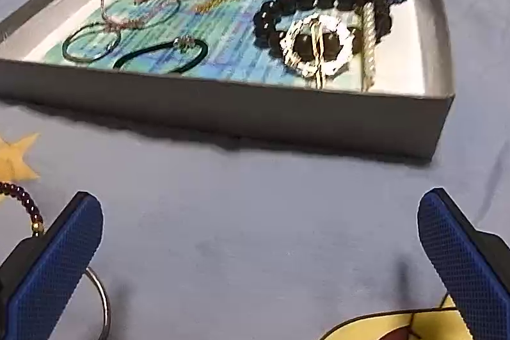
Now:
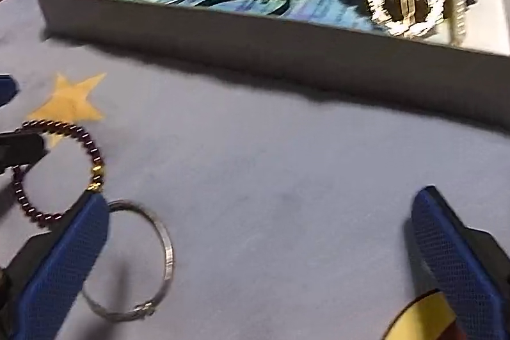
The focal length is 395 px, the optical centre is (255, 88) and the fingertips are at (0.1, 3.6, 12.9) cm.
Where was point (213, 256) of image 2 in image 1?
[146, 302]
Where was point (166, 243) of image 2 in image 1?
[102, 293]
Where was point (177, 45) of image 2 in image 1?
[102, 102]
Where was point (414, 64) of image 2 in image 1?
[321, 109]
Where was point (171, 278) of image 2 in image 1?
[109, 324]
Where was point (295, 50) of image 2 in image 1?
[209, 103]
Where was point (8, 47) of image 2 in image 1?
out of view
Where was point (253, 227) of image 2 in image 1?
[179, 275]
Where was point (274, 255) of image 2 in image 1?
[199, 298]
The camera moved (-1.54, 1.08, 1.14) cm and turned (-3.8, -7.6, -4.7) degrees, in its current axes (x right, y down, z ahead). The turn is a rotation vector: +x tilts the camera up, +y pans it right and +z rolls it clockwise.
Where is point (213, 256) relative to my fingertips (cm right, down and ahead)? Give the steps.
Same point in image 1: (146, 302)
Lens distortion: too large to triangulate
Depth by eye ≈ 12.8 cm
Right of the camera ≈ -1.5 cm
Down from the camera ≈ 5.9 cm
From the fingertips = (right, down, depth) - fingertips = (-1.5, 5.9, 12.8) - (0.1, 3.6, 12.9) = (-1.6, 2.3, -0.1) cm
Is that point where the fingertips would close? no
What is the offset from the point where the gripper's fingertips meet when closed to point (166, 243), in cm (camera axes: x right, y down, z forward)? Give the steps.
Same point in image 1: (102, 293)
Lens distortion: too large to triangulate
Depth by eye ≈ 13.5 cm
Right of the camera ≈ -3.3 cm
Down from the camera ≈ 5.7 cm
From the fingertips = (right, down, depth) - fingertips = (-3.3, 5.7, 13.5) - (0.1, 3.6, 12.9) = (-3.4, 2.1, 0.6) cm
Is that point where the fingertips would close? no
